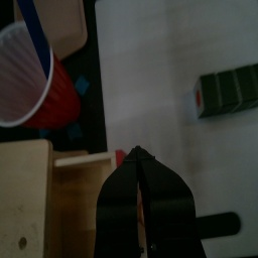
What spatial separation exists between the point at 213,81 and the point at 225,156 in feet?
0.260

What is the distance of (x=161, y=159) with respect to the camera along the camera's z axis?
0.730ft

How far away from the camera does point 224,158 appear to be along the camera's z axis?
210 millimetres

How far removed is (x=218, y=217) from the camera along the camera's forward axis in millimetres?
202

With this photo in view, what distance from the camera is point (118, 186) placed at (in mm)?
83

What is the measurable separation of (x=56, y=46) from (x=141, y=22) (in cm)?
16.0

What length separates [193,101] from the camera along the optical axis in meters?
0.229

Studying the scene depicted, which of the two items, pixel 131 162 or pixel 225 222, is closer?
pixel 131 162

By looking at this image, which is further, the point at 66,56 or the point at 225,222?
the point at 66,56

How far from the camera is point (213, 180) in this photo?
20.9 cm

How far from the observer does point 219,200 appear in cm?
20.4

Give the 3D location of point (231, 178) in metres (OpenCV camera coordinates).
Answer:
(0.135, 0.049, 0.205)

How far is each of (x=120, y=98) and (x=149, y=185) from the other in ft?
0.561

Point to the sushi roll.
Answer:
(231,89)

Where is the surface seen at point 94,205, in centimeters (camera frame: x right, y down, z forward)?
(-5.3, 8.4, 22.9)

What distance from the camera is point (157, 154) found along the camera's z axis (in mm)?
225

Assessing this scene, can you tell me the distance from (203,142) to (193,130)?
1.9 cm
